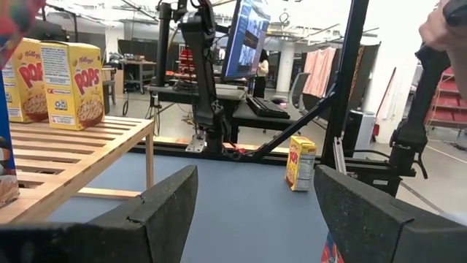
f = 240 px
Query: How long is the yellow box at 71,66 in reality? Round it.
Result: 12 centimetres
